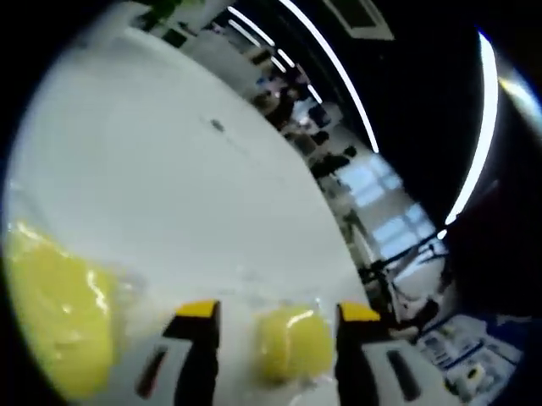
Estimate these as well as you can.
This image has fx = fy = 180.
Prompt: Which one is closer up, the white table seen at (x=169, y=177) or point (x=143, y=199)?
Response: point (x=143, y=199)

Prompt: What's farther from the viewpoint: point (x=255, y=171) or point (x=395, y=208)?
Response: point (x=395, y=208)

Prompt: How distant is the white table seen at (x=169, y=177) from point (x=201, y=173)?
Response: about 4.9 centimeters

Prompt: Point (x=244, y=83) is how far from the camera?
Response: about 70.7 centimeters

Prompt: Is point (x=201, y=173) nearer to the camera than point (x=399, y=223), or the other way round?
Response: point (x=201, y=173)

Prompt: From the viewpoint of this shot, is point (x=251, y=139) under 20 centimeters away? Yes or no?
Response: no

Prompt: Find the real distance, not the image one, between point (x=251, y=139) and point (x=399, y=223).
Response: about 440.1 centimeters

